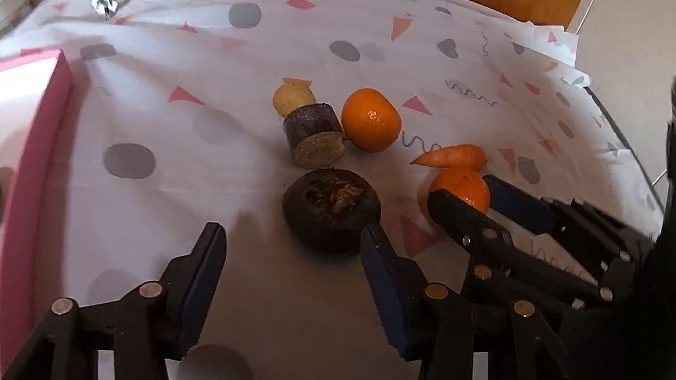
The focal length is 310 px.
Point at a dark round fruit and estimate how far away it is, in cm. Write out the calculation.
Position in the image: (332, 211)
Edges: (304, 246), (356, 173)
Apparent size = sqrt((356 - 304)**2 + (246 - 173)**2) = 90 px
True size ~ 4.2 cm
Depth = focal length * true size / apparent size = 310 * 4.2 / 90 = 14.5 cm
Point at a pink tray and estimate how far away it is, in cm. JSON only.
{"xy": [36, 159], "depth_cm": 12.6}
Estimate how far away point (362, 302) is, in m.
0.129
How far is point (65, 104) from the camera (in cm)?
17.2
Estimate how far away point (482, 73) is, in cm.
30.7
